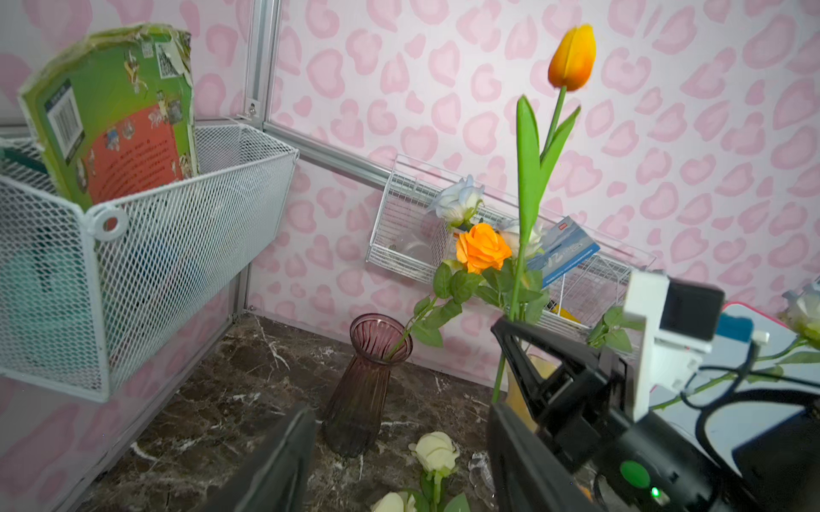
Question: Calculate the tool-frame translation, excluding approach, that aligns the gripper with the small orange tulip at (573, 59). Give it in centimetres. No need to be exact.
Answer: Shift 14 cm right and 12 cm up.

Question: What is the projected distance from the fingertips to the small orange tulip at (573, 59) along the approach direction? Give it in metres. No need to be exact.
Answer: 0.21 m along the approach axis.

